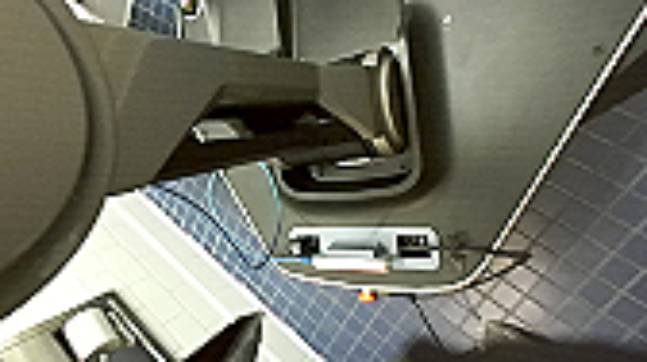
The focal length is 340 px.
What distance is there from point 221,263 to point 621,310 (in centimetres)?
101.6

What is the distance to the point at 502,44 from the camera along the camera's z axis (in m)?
0.362

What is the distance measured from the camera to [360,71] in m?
0.355

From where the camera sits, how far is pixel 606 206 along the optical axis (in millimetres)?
591

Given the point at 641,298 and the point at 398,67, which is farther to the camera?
the point at 641,298

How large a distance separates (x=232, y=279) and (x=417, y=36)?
961 millimetres

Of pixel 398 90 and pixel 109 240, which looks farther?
pixel 109 240

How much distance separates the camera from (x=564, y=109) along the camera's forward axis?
0.337 metres

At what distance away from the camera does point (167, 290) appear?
103.0cm

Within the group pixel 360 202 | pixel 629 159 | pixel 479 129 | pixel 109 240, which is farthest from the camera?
pixel 109 240

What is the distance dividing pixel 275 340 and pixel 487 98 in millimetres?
870

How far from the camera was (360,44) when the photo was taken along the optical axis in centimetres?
47.2

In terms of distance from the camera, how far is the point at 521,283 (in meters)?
0.677

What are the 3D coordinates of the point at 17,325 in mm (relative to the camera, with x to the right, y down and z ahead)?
(-748, 357, 839)

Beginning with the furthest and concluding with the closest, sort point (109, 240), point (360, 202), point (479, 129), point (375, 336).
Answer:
point (109, 240), point (375, 336), point (360, 202), point (479, 129)

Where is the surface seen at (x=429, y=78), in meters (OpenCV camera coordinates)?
(0.138, -0.126, 0.403)

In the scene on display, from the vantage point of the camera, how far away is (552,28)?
1.108 ft

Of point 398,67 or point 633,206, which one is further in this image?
point 633,206

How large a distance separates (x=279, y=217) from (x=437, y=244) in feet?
0.799

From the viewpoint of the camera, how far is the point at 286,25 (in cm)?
52.6

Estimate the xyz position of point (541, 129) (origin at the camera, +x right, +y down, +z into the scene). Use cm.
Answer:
(23.6, -5.7, 34.8)

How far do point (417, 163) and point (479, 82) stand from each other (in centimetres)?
11.2

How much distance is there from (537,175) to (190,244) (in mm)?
1086
